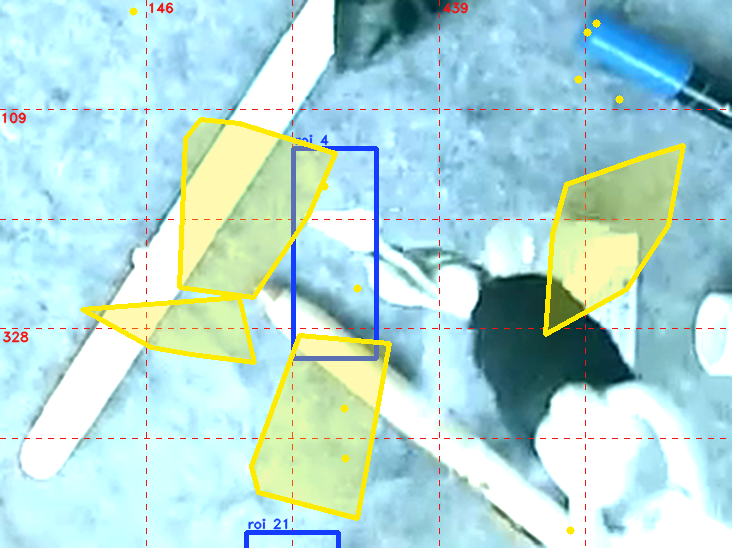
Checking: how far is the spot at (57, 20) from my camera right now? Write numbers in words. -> twenty-five centimetres
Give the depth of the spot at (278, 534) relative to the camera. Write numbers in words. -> twenty-nine centimetres
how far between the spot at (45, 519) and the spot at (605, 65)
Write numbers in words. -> eighteen centimetres
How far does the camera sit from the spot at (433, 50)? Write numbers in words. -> twenty-six centimetres
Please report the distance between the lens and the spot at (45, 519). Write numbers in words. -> twenty-nine centimetres
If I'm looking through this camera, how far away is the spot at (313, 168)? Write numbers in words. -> twenty-seven centimetres
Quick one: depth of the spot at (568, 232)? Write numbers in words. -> twenty-seven centimetres
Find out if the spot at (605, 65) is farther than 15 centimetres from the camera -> yes
